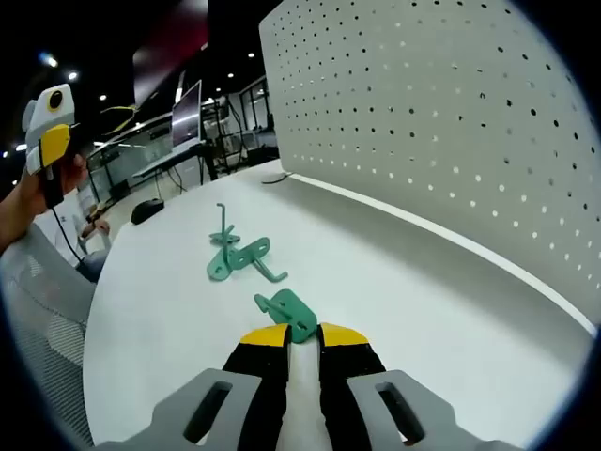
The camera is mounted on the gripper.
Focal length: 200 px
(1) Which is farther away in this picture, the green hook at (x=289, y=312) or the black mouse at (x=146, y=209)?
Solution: the black mouse
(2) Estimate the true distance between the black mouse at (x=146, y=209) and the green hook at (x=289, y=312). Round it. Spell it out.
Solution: forty-three centimetres
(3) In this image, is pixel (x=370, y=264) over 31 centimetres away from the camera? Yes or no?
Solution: no
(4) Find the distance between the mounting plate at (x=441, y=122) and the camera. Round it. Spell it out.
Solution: thirteen centimetres
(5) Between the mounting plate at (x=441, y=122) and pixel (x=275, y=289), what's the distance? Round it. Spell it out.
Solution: twenty-one centimetres
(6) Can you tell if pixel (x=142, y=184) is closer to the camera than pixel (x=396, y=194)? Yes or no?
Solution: no
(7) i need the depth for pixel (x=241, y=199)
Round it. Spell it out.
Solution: thirty-four centimetres
